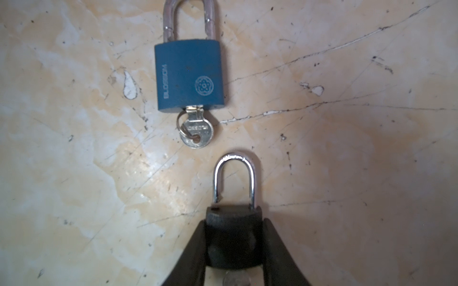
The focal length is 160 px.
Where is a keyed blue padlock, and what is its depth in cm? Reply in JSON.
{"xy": [188, 60], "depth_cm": 8.7}
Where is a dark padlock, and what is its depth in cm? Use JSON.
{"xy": [232, 222], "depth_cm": 8.5}
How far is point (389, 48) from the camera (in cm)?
10.2
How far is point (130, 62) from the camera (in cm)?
10.1
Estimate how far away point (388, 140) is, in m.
0.101
